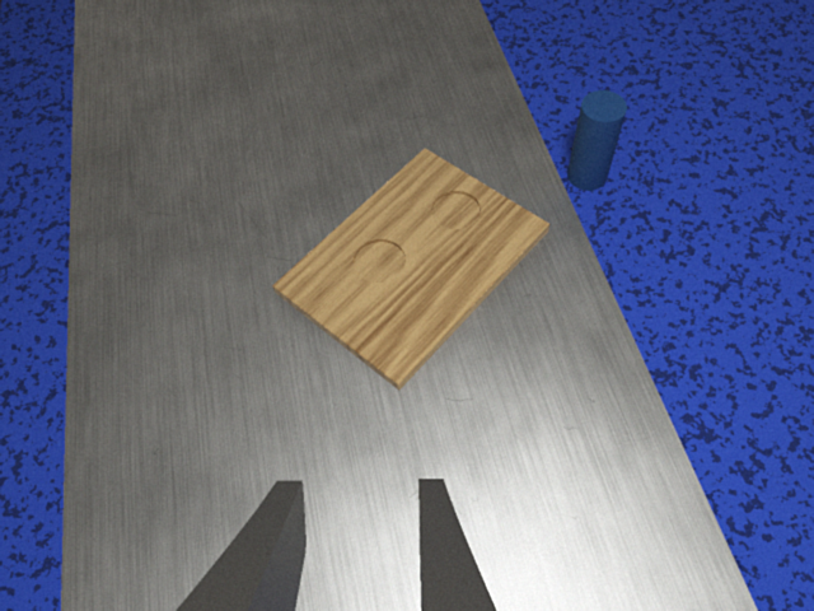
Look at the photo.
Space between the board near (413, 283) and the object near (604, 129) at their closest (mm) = 42
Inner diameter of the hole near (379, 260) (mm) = 34
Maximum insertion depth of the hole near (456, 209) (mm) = 3
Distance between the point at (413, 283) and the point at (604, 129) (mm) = 151
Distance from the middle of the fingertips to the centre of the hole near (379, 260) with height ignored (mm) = 221
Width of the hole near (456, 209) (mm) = 33
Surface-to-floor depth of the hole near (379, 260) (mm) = 3
